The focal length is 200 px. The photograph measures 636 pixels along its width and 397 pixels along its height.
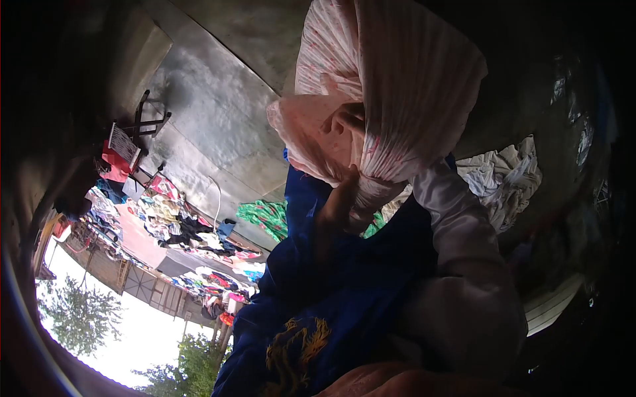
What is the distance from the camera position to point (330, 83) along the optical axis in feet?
1.65

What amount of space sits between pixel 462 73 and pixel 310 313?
0.63 meters

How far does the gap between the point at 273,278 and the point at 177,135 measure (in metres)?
1.17

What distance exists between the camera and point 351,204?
40.9cm

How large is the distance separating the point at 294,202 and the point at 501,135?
1.24m

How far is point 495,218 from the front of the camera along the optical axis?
40.33 inches

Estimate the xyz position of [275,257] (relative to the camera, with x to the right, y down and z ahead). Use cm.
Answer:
(-8.5, 15.1, 42.3)

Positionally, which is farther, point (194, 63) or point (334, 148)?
point (194, 63)

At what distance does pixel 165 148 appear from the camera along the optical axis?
115.0cm

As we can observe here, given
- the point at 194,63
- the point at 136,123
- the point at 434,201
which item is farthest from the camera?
the point at 136,123

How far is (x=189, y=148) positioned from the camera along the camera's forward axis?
1151 millimetres

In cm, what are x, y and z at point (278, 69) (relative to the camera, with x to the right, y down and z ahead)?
(-16.0, -52.9, 78.4)

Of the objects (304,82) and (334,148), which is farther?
(304,82)

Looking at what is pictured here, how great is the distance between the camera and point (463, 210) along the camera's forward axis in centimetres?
31.5

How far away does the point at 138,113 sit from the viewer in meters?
0.84

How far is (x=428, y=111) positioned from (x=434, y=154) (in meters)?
0.09

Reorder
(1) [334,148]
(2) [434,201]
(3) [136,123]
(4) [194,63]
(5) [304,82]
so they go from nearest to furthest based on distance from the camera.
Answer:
(2) [434,201], (1) [334,148], (5) [304,82], (4) [194,63], (3) [136,123]

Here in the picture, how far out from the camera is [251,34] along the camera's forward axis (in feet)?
2.06

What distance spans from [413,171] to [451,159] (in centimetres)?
62.9

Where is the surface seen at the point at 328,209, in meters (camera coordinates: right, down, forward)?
(0.031, 0.044, 0.416)

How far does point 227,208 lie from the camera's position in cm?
157.9

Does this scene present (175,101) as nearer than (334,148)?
No

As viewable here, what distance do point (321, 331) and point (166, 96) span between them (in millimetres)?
1303
